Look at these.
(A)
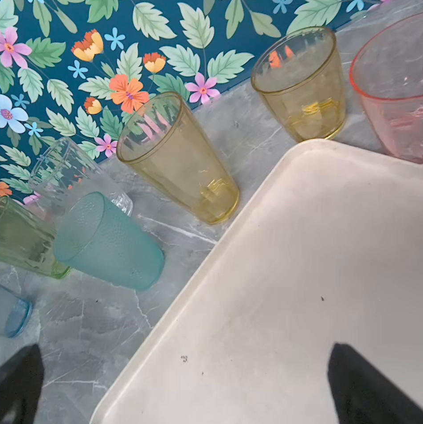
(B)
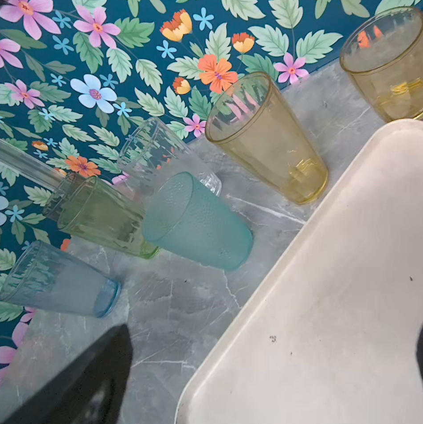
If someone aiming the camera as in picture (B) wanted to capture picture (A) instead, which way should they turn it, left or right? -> right
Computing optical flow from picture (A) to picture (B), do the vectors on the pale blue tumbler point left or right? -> right
